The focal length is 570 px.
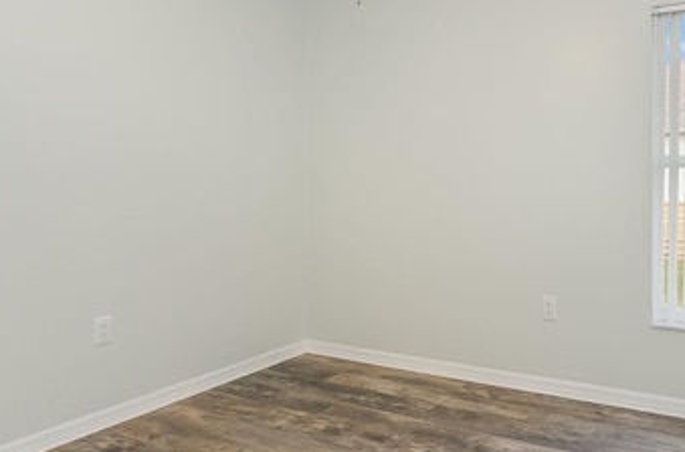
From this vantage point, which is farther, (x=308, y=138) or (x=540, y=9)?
(x=308, y=138)

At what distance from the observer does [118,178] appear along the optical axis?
9.92 feet

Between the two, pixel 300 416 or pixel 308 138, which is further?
pixel 308 138

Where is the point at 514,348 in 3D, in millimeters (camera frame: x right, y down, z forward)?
(972, 685, 3105)

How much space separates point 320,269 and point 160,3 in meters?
1.86

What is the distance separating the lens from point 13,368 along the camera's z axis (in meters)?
2.75

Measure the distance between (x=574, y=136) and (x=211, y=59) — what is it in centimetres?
208

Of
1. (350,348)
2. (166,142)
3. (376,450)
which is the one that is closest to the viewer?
(376,450)

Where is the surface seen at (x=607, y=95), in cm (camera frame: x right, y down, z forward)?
(136, -67, 266)

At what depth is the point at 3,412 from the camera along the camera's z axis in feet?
8.94

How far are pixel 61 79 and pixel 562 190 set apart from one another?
2426 mm

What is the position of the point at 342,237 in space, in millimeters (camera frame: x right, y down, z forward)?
(29, 64, 3841)

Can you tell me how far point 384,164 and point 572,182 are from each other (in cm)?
123

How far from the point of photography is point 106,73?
2.93 meters

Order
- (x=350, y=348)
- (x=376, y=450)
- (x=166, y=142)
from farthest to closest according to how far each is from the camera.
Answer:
(x=350, y=348)
(x=166, y=142)
(x=376, y=450)

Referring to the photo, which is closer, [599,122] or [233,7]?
[599,122]

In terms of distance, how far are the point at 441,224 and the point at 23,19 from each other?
220cm

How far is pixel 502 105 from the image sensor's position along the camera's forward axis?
9.97ft

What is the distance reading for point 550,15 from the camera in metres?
2.82

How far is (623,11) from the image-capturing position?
2.57m

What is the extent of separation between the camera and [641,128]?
256 centimetres

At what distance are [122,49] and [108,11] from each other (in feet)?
0.60

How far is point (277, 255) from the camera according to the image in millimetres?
3844
